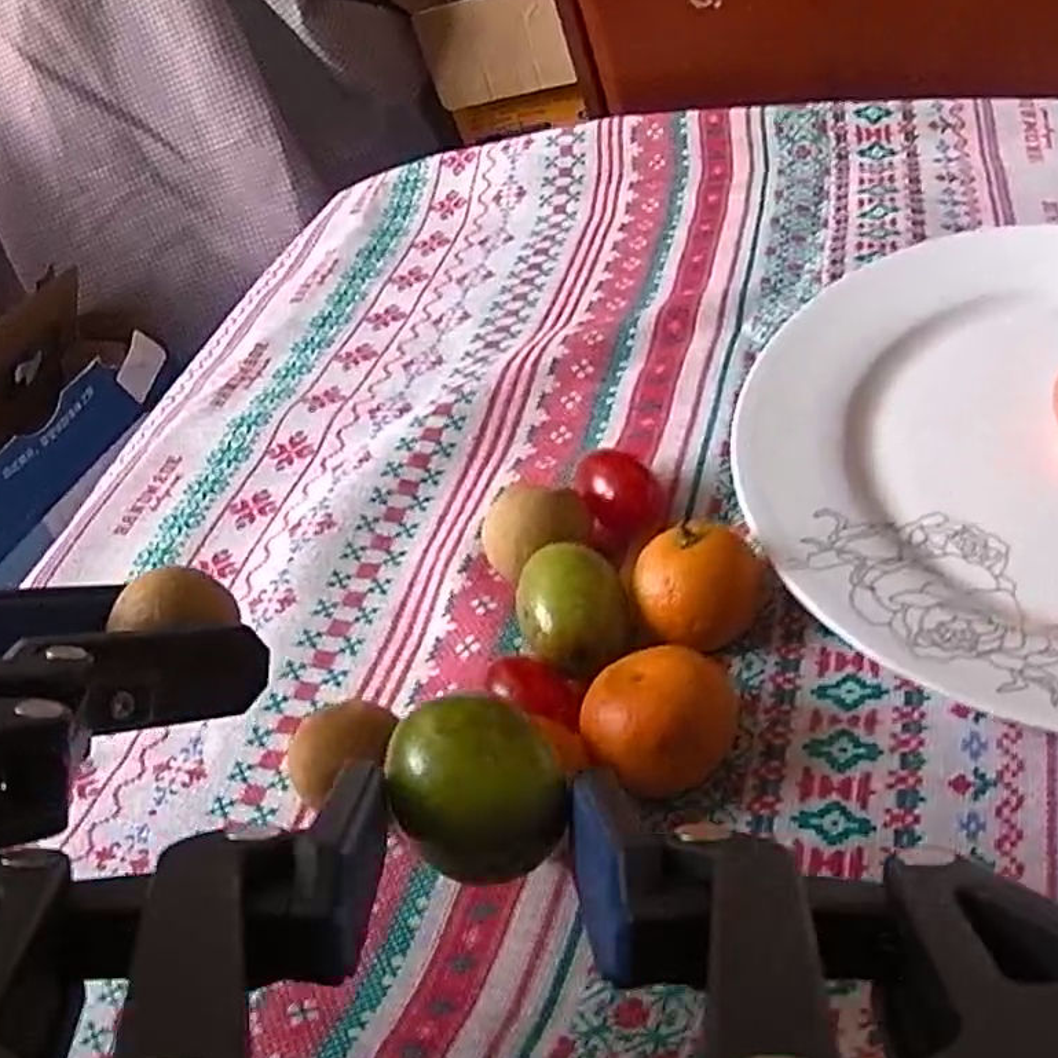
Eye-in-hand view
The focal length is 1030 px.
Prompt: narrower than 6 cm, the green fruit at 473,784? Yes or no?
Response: Yes.

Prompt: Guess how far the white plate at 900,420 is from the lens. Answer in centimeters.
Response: 26.7 cm.

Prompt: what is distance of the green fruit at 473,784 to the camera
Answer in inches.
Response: Estimated at 5.5 in.

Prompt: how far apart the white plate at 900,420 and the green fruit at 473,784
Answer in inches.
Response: roughly 7.4 in

